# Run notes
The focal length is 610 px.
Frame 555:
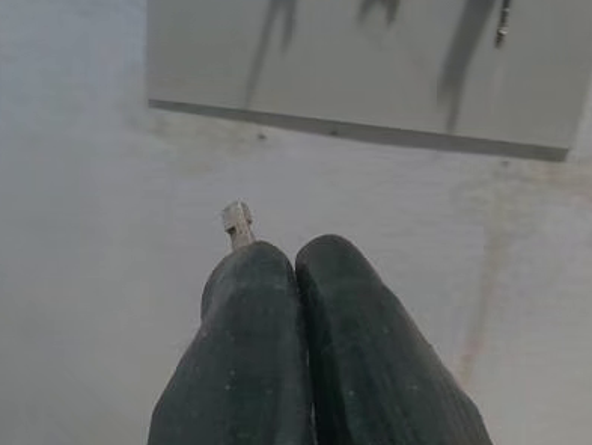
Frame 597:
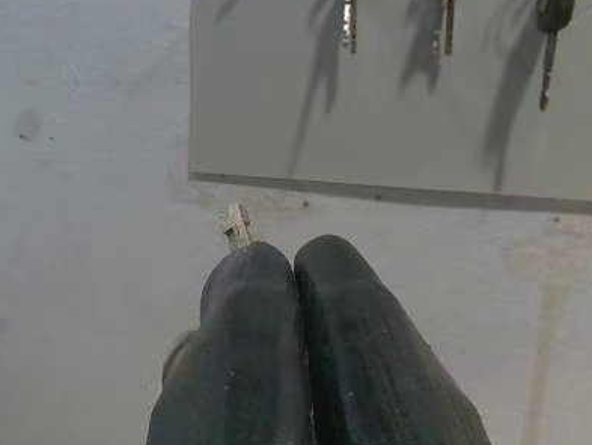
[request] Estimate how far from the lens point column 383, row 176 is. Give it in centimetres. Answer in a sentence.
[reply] Measured from the camera, point column 383, row 176 is 44 cm away.
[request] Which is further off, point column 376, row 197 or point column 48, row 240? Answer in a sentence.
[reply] Between point column 376, row 197 and point column 48, row 240, the object deeper in the scene is point column 48, row 240.
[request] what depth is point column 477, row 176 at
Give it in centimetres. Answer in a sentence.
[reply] Relative to the camera, point column 477, row 176 sits at a depth of 42 cm.
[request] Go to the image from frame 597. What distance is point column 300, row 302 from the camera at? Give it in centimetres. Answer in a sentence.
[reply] From the lens, point column 300, row 302 is about 8 cm away.
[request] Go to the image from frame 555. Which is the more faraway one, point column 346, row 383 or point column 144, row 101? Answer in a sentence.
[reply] Of the pair point column 346, row 383 and point column 144, row 101, the one farther out is point column 144, row 101.
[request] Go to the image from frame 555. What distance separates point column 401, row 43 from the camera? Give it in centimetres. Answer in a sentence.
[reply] The range from the camera to point column 401, row 43 is 40 cm.
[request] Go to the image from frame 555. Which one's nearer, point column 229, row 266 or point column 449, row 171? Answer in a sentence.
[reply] Between point column 229, row 266 and point column 449, row 171, the lens is nearest to point column 229, row 266.
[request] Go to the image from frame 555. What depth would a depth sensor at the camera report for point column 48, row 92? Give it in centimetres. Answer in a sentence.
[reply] Point column 48, row 92 has a depth from the camera of 47 cm.
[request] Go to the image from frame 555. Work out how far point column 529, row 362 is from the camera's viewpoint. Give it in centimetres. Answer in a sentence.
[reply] The range from the camera to point column 529, row 362 is 46 cm.
